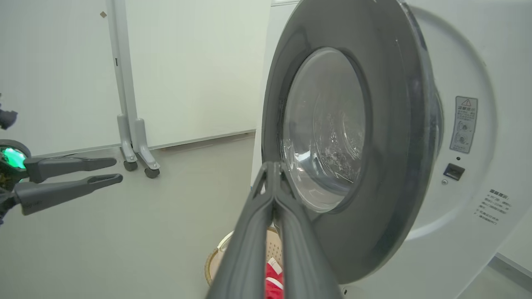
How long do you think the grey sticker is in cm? 7.7
